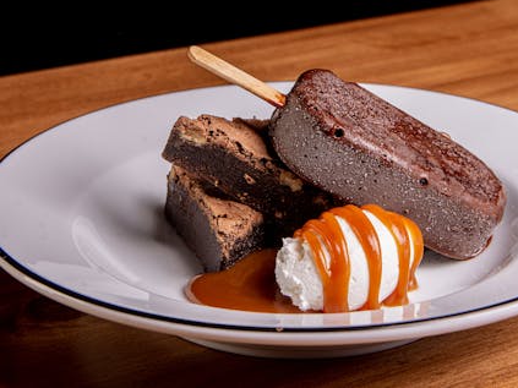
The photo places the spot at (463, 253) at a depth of 49.6 cm.
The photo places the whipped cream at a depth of 44.8 cm.
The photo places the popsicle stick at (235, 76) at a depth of 50.9 cm.
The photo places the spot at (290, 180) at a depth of 49.8 cm.
